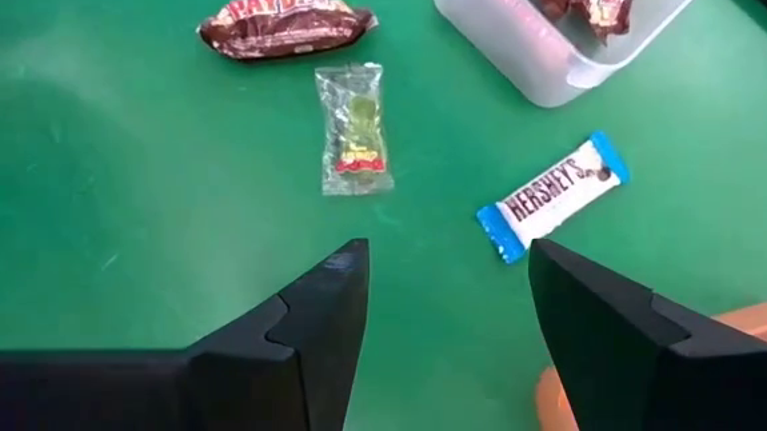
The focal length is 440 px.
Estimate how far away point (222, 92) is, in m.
0.241
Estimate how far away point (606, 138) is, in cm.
26.1
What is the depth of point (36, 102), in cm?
22.7
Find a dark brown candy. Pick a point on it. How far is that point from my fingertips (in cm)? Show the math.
Where the fingertips would meet: at (462, 263), depth ~ 10.9 cm
Dark brown candy: at (283, 24), depth ~ 23.3 cm
Ahead = object depth - fingertip depth = 23.3 - 10.9 = 12.4 cm
Right of the fingertips ~ -8.4 cm
Down from the fingertips ~ -10.7 cm
Total distance = sqrt(ahead**2 + right**2 + down**2) = sqrt(12.4**2 + (-8.4)**2 + (-10.7)**2) = 18.4 cm
